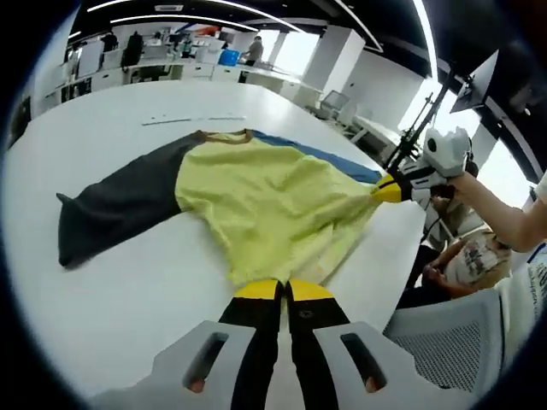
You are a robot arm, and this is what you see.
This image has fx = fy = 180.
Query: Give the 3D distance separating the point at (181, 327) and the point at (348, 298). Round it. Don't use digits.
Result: eight inches
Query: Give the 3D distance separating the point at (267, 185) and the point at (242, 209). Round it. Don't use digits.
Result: three inches
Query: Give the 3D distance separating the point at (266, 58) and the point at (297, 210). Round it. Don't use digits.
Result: two hundred forty inches
